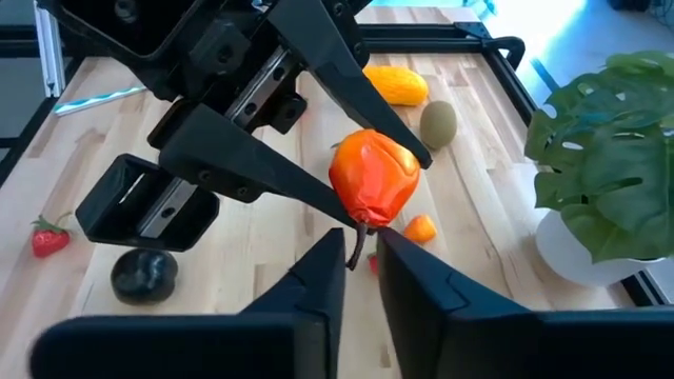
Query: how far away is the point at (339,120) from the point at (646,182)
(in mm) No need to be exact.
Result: 370
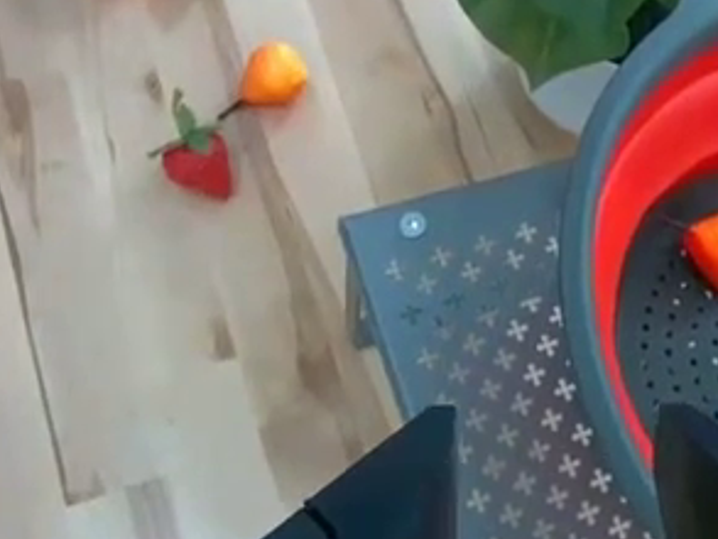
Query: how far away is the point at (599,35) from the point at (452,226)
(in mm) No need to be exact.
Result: 85
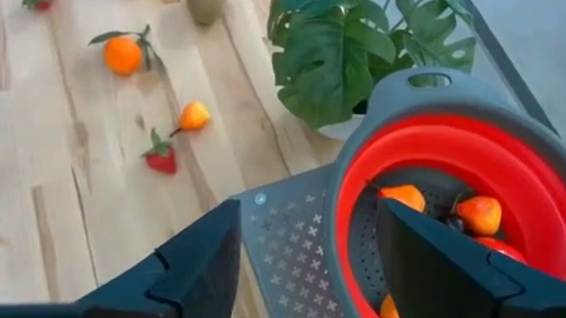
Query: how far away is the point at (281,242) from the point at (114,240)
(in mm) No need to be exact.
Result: 209
